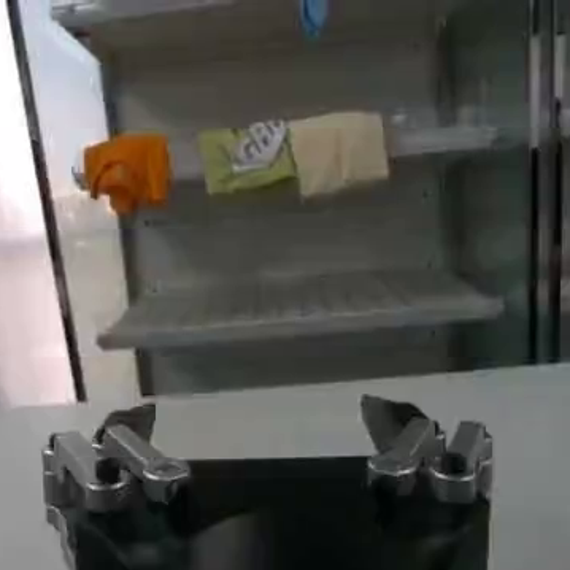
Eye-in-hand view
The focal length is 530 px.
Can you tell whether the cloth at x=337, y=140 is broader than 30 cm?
No
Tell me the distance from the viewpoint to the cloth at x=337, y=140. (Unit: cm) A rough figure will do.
108 cm
